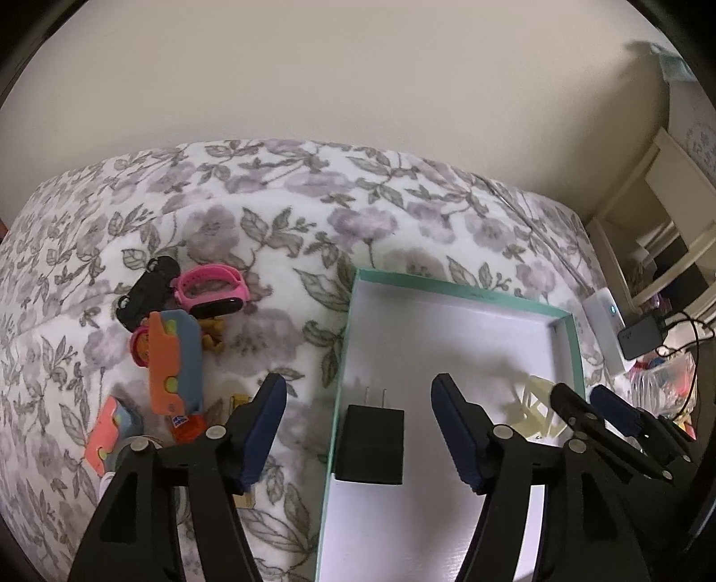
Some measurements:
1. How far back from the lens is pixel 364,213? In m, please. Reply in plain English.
The picture puts pixel 364,213 at a depth of 0.276 m.
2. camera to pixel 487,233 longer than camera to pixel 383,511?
Yes
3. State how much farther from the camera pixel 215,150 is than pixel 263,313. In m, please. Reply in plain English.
The additional distance from the camera to pixel 215,150, beyond pixel 263,313, is 0.092 m.
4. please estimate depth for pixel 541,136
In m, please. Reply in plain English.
Along the camera's viewing axis, pixel 541,136 is 0.289 m out.
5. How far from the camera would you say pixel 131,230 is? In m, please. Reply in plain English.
In camera coordinates, pixel 131,230 has a depth of 0.231 m.
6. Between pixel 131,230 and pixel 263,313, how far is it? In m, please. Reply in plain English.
Measured in 3D, the distance from pixel 263,313 to pixel 131,230 is 0.210 m.
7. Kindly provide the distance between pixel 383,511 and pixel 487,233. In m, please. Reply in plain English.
Pixel 383,511 and pixel 487,233 are 0.297 m apart.
